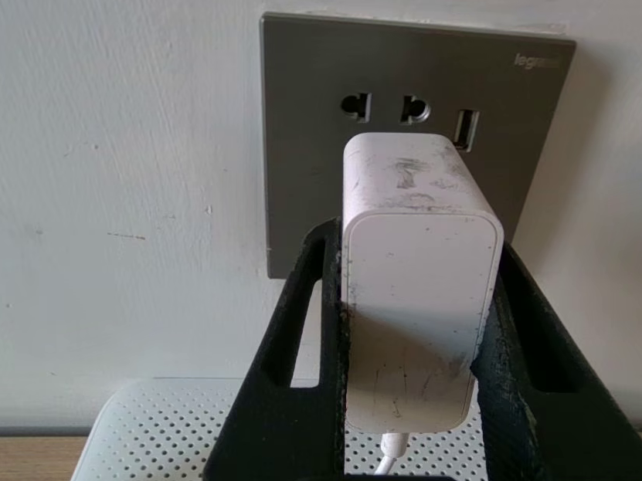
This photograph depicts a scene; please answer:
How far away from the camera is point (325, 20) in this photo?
0.447 ft

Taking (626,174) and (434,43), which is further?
(626,174)

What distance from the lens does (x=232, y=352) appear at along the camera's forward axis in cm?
21.8

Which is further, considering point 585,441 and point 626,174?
point 626,174

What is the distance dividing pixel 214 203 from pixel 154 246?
0.029m

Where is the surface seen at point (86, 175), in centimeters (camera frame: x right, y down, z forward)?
(-7.5, -2.1, 17.1)

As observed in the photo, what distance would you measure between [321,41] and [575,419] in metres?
0.111

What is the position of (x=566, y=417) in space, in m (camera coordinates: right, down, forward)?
(0.036, 0.026, 0.070)

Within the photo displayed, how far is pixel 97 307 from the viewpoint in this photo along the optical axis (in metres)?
0.201

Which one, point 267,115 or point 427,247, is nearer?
point 427,247

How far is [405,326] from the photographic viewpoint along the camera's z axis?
9.6 centimetres

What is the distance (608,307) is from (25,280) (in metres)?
0.231

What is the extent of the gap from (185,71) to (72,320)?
111mm

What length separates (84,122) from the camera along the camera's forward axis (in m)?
0.162

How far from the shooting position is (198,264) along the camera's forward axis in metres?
0.190

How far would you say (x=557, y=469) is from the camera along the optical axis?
2.47 inches

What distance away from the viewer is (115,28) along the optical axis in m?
0.148

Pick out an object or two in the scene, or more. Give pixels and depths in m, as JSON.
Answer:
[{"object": "wall socket", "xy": [408, 75], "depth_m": 0.143}, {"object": "router", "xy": [176, 445], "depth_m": 0.204}, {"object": "adapter", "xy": [419, 283], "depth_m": 0.091}]
